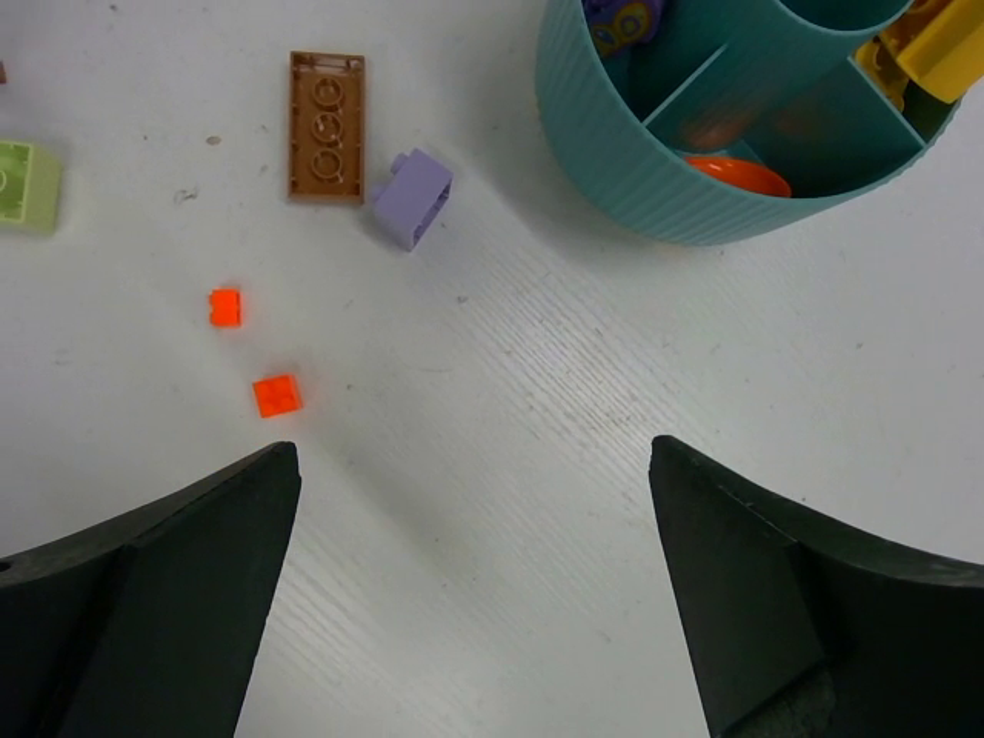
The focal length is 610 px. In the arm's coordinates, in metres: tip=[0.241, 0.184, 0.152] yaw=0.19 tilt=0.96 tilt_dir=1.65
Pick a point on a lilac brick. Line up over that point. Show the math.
Lilac brick: pixel (415, 196)
Going straight down, the gripper lands at: (442, 438)
Gap right in the image: about -0.012 m
Gap up in the image: about 0.100 m
Image right, in the arm's axes = (cos(yaw), sin(yaw)) = (cos(0.19), sin(0.19)) = (0.982, 0.189)
Image up, in the arm's axes = (-sin(yaw), cos(yaw)) = (-0.189, 0.982)
Move = gap right * image right + gap up * image up = -0.012 * (0.982, 0.189) + 0.100 * (-0.189, 0.982) = (-0.031, 0.096) m
New position = tip + move = (0.241, 0.184) + (-0.031, 0.096) = (0.210, 0.280) m
Distance to move = sqrt((-0.031)^2 + 0.096^2) = 0.101 m
Lined up before the move (within 0.02 m)? 0.101 >= 0.02, so no
